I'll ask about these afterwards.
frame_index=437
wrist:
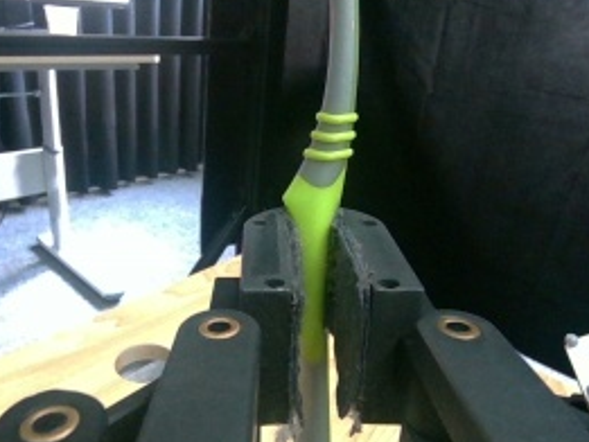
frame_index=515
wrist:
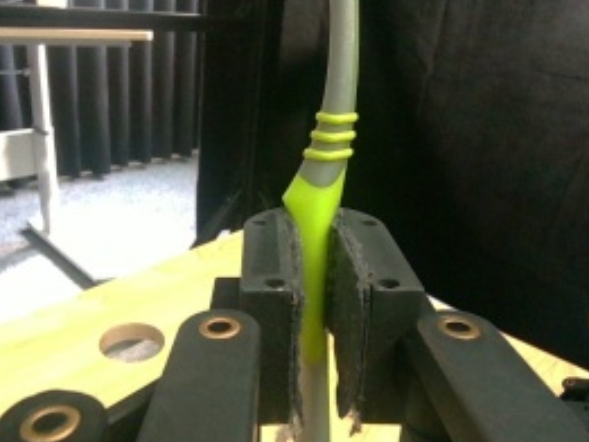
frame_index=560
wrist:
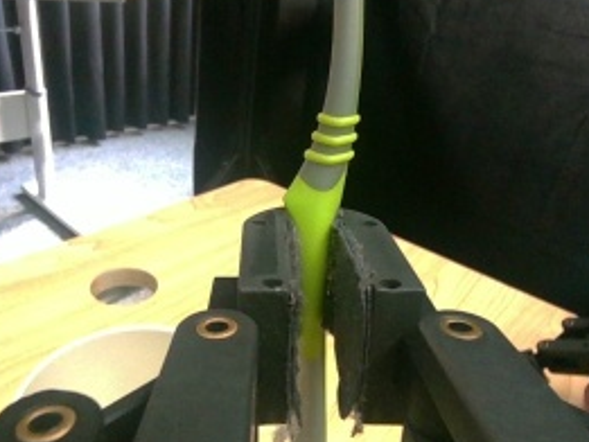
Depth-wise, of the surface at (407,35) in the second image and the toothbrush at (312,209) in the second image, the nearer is the toothbrush at (312,209) in the second image.
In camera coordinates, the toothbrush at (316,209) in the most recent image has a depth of 0.10 meters.
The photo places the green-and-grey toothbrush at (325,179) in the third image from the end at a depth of 0.10 meters.
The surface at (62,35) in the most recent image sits 1.97 meters from the camera.
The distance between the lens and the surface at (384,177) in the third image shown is 1.38 meters.
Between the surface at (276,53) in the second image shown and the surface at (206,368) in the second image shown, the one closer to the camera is the surface at (206,368) in the second image shown.
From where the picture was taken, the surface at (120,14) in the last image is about 2.16 meters away.
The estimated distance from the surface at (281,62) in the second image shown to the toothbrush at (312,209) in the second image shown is 1.38 meters.
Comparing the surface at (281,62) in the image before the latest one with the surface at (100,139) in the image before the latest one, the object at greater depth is the surface at (100,139) in the image before the latest one.
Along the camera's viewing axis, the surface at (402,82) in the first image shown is 1.32 meters out.
